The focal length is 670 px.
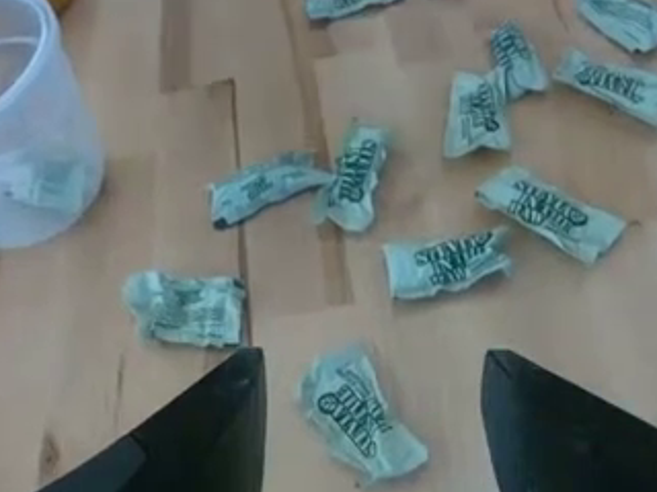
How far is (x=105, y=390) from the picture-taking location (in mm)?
266

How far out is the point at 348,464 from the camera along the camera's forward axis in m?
0.233

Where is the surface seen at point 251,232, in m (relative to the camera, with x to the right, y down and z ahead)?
(-0.035, -0.006, 0.300)

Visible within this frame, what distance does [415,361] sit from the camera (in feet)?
0.826

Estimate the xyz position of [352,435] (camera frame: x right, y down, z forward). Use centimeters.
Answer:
(0.8, 6.8, 23.6)

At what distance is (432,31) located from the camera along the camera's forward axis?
359 millimetres

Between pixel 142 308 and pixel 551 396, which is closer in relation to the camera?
pixel 551 396

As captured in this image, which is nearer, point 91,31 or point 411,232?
point 411,232

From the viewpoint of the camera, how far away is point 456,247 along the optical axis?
26.4cm

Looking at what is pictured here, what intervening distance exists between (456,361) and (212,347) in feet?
0.320

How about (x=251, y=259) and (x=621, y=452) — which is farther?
(x=251, y=259)

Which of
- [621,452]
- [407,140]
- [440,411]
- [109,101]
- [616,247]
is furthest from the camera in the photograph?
[109,101]

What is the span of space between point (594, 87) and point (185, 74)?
212 millimetres

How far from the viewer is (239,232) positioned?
11.85 inches

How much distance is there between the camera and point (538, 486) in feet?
0.278

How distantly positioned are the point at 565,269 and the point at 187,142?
0.632 feet

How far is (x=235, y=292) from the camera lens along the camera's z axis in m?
0.276

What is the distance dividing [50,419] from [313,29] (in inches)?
9.64

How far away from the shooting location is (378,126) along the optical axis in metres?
0.325

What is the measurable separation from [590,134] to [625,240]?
0.194 ft

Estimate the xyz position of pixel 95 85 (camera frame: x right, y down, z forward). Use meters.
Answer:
(-0.134, -0.092, 0.379)

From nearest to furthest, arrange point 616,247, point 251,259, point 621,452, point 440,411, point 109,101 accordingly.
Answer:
point 621,452 < point 440,411 < point 616,247 < point 251,259 < point 109,101

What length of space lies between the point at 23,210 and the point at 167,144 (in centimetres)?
8.0
